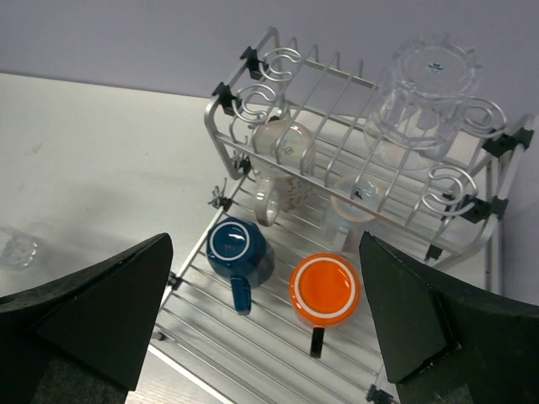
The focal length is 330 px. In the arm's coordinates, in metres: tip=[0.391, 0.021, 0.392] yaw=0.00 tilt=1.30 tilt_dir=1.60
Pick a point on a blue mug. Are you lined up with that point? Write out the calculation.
Blue mug: pixel (240, 254)
Where the gripper would land if lowered straight down: (298, 305)
Gap right in the image ~ -0.064 m
Gap up in the image ~ 0.054 m
Image right, in the arm's axes = (cos(yaw), sin(yaw)) = (cos(0.00), sin(0.00)) = (1.000, 0.000)
Image up, in the arm's axes = (-sin(yaw), cos(yaw)) = (0.000, 1.000)
Move = gap right * image right + gap up * image up = -0.064 * (1.000, 0.000) + 0.054 * (0.000, 1.000) = (-0.064, 0.054) m
Goal = tip + move = (0.391, 0.021) + (-0.064, 0.054) = (0.327, 0.075) m
Length of the move = sqrt((-0.064)**2 + 0.054**2) = 0.084 m
Lined up (within 0.02 m)? 0.084 >= 0.02, so no
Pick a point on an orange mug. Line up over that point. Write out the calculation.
Orange mug: pixel (324, 289)
Where the gripper would land if lowered straight down: (298, 305)
Gap right in the image ~ 0.031 m
Gap up in the image ~ 0.017 m
Image right, in the arm's axes = (cos(yaw), sin(yaw)) = (cos(0.00), sin(0.00)) = (1.000, 0.000)
Image up, in the arm's axes = (-sin(yaw), cos(yaw)) = (0.000, 1.000)
Move = gap right * image right + gap up * image up = 0.031 * (1.000, 0.000) + 0.017 * (0.000, 1.000) = (0.031, 0.017) m
Goal = tip + move = (0.391, 0.021) + (0.031, 0.017) = (0.422, 0.038) m
Length of the move = sqrt(0.031**2 + 0.017**2) = 0.035 m
Already lined up (within 0.02 m)? 0.035 >= 0.02, so no
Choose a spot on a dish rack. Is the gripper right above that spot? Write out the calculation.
Dish rack: pixel (232, 358)
Where the gripper would land if lowered straight down: (298, 305)
Gap right in the image ~ -0.106 m
Gap up in the image ~ -0.059 m
Image right, in the arm's axes = (cos(yaw), sin(yaw)) = (cos(0.00), sin(0.00)) = (1.000, 0.000)
Image up, in the arm's axes = (-sin(yaw), cos(yaw)) = (0.000, 1.000)
Move = gap right * image right + gap up * image up = -0.106 * (1.000, 0.000) + (-0.059) * (0.000, 1.000) = (-0.106, -0.059) m
Goal = tip + move = (0.391, 0.021) + (-0.106, -0.059) = (0.285, -0.038) m
Length of the move = sqrt((-0.106)**2 + (-0.059)**2) = 0.121 m
Lined up (within 0.02 m)? 0.121 >= 0.02, so no
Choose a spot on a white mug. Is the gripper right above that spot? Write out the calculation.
White mug: pixel (281, 191)
Where the gripper would land if lowered straight down: (298, 305)
Gap right in the image ~ -0.019 m
Gap up in the image ~ 0.147 m
Image right, in the arm's axes = (cos(yaw), sin(yaw)) = (cos(0.00), sin(0.00)) = (1.000, 0.000)
Image up, in the arm's axes = (-sin(yaw), cos(yaw)) = (0.000, 1.000)
Move = gap right * image right + gap up * image up = -0.019 * (1.000, 0.000) + 0.147 * (0.000, 1.000) = (-0.019, 0.147) m
Goal = tip + move = (0.391, 0.021) + (-0.019, 0.147) = (0.372, 0.168) m
Length of the move = sqrt((-0.019)**2 + 0.147**2) = 0.148 m
Lined up (within 0.02 m)? 0.148 >= 0.02, so no
